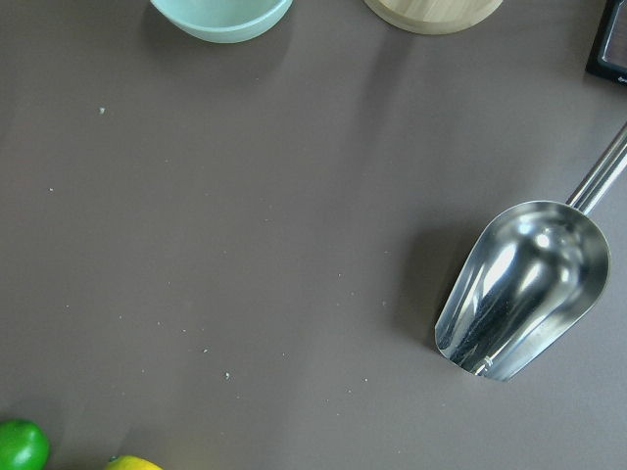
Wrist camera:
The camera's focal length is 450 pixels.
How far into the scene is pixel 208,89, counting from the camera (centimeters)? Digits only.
40.2
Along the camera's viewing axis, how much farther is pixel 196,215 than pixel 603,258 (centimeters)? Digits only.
5.4
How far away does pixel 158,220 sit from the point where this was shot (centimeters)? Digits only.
38.8
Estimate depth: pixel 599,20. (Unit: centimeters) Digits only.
40.4
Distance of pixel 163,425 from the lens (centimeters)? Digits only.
36.8
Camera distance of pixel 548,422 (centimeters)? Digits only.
36.4
